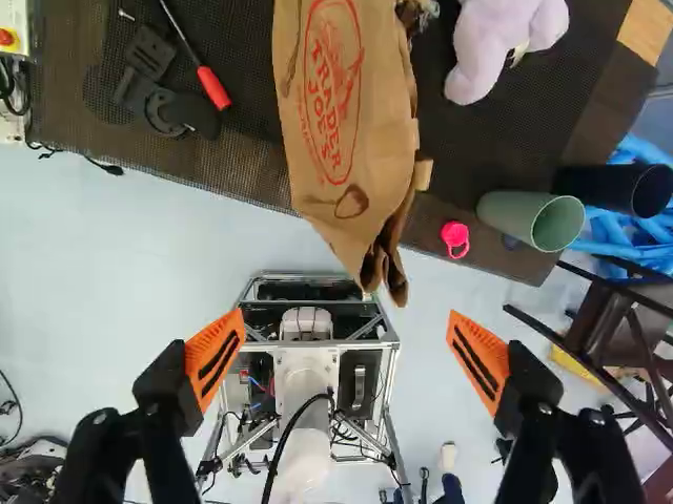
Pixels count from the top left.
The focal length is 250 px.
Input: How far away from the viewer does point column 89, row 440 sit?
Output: 8.9 centimeters
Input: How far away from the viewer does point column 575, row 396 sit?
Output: 179.5 centimeters
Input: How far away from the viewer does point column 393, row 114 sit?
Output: 18.2 centimeters
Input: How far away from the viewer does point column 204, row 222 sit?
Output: 110.5 centimeters
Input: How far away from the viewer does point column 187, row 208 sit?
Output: 107.7 centimeters
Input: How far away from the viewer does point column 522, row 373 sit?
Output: 11.6 centimeters
